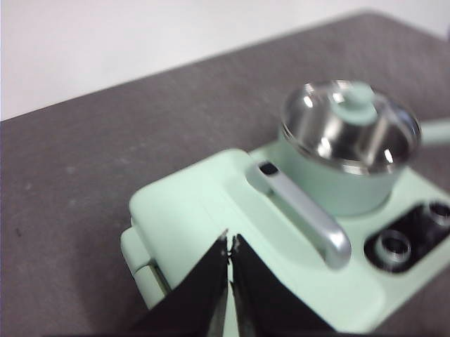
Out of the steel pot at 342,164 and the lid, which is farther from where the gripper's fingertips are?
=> The lid
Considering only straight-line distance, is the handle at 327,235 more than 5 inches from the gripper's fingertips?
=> Yes
